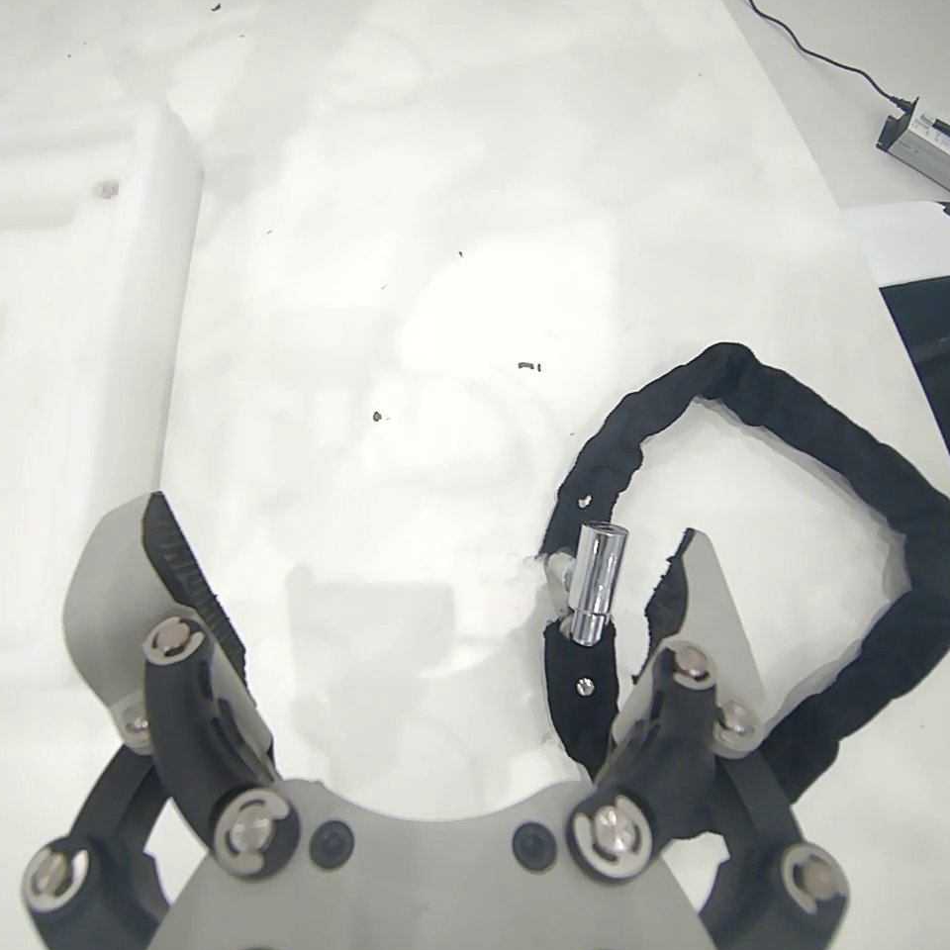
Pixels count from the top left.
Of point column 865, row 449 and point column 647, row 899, point column 865, row 449 is lower.
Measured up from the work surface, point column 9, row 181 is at 33 mm.
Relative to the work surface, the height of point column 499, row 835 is 158 mm.
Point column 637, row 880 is 161 mm above the work surface.
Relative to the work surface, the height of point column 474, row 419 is 0 mm.
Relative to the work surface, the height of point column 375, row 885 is 162 mm.
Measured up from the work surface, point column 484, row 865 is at 160 mm.
